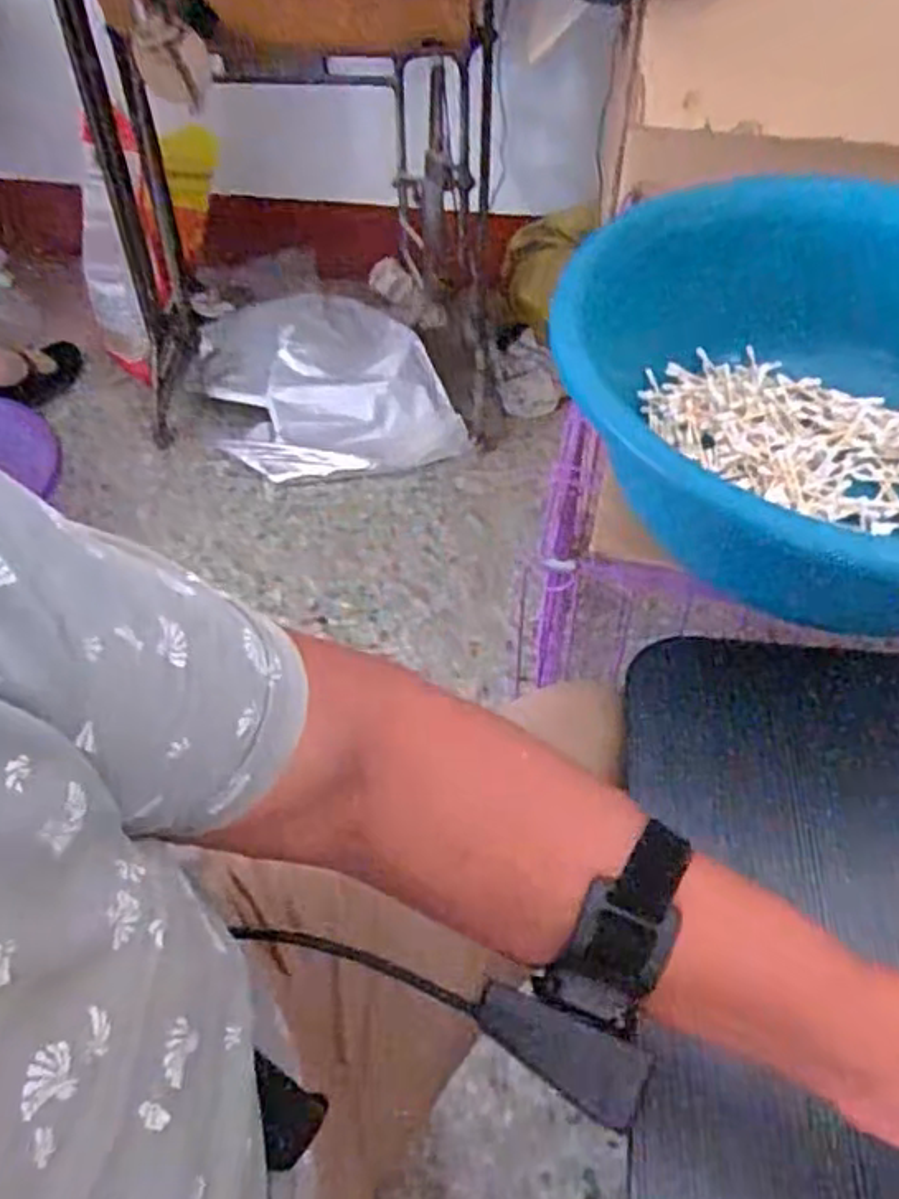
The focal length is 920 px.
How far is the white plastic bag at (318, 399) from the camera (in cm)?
153.6
